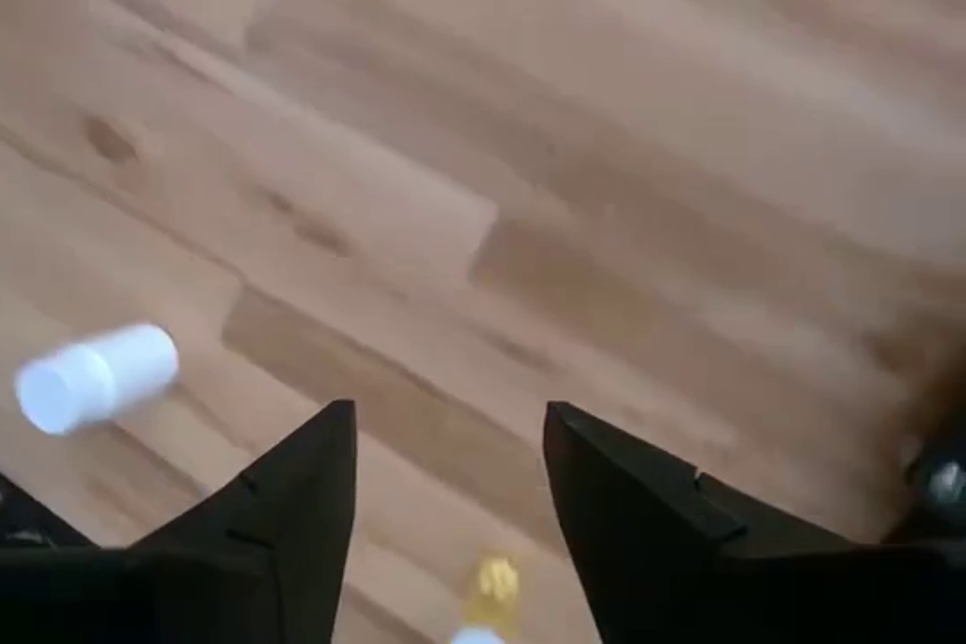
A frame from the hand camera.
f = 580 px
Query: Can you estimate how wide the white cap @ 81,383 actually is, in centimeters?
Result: 3.9cm.
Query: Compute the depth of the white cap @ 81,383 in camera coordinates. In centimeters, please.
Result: 26.1cm.
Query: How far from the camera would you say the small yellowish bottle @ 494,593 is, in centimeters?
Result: 29.0cm.
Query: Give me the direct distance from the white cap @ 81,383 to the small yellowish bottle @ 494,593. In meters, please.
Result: 0.222m.
